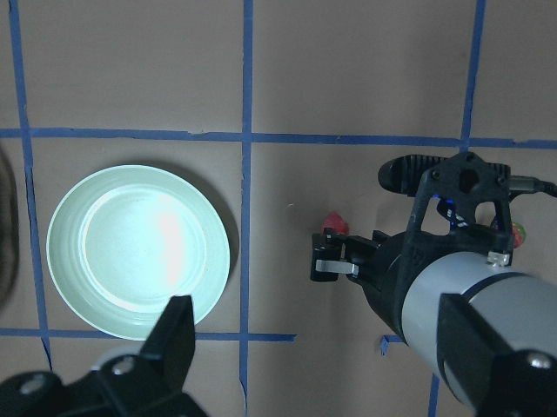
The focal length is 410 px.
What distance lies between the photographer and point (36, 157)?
439mm

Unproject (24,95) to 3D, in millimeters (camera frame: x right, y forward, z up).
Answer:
(-273, 425, 118)

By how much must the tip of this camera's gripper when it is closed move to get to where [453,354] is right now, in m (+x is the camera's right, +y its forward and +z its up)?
(0.043, -0.028, -0.009)

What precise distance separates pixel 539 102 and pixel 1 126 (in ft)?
1.889

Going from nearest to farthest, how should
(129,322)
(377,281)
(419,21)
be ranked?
(377,281)
(419,21)
(129,322)

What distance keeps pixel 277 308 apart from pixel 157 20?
33.9 cm

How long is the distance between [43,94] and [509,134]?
0.499m

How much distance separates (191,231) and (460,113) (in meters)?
0.320

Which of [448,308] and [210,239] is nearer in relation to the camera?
[448,308]

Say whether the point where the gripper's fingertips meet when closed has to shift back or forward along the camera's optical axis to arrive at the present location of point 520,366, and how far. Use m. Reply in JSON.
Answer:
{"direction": "back", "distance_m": 0.059}

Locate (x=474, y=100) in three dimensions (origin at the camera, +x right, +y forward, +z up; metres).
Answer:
(0.202, 0.434, 0.114)

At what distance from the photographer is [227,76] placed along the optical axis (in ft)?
1.394

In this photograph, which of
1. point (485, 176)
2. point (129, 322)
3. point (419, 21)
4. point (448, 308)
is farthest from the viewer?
point (129, 322)

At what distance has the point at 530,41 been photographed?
423mm

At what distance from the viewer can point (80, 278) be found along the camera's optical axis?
452 mm

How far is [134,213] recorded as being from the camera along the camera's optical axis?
44.7cm

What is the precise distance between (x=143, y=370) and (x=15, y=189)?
438mm

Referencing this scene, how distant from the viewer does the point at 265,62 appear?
1.387 ft

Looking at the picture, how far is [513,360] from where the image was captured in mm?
105

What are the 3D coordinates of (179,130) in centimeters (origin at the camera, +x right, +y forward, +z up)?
(-11.3, 43.5, 8.2)

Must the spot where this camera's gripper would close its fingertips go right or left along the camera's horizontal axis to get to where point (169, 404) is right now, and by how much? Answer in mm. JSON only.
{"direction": "left", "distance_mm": 34}

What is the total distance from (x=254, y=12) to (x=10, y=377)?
0.512 meters

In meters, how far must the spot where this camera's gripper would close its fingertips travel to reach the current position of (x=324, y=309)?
0.334

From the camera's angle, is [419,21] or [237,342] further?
[237,342]

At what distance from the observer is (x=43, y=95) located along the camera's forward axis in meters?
0.426

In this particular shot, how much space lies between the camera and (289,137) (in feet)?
1.440

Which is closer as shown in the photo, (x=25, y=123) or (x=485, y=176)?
(x=485, y=176)
